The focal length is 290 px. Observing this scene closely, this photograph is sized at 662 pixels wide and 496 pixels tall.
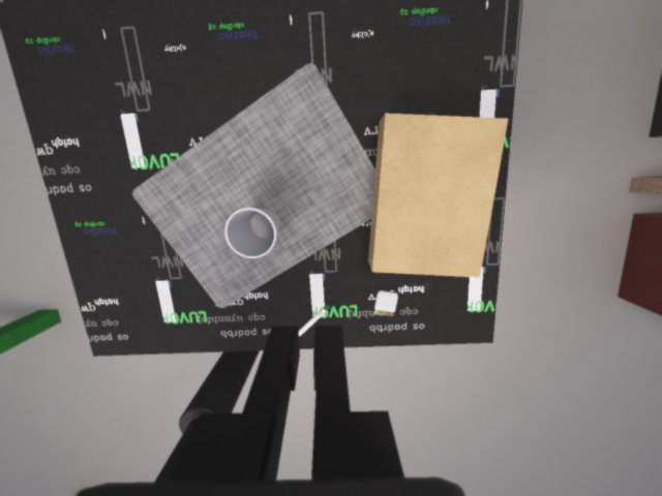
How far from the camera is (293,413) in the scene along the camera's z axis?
1545 millimetres

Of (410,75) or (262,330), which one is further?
(262,330)

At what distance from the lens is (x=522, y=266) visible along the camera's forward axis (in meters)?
1.318

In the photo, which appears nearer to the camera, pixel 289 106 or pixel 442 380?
pixel 289 106

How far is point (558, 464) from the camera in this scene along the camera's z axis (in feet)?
5.180

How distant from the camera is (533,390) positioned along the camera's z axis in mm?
1472

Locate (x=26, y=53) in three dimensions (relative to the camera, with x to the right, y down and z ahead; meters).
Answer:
(-0.465, -0.297, 0.446)

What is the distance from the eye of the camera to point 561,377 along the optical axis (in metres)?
1.450

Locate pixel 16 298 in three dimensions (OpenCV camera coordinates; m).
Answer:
(-1.534, 0.244, 1.424)

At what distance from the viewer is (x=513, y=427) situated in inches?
60.18

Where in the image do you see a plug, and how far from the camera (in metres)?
[386, 303], 0.520 metres

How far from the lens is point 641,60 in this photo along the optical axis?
1.112m

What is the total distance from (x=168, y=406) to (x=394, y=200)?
1.741 meters

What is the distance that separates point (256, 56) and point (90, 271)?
471 millimetres

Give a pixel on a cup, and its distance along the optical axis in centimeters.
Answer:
(252, 231), 49.6 centimeters

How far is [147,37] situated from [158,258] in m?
0.346

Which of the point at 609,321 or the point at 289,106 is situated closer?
the point at 289,106

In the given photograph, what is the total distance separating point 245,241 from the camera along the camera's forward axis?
0.460 meters

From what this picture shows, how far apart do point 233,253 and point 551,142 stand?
1.341m

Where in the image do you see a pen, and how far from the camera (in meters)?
(314, 318), 0.531 meters

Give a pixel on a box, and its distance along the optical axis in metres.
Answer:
(433, 193), 0.420 metres
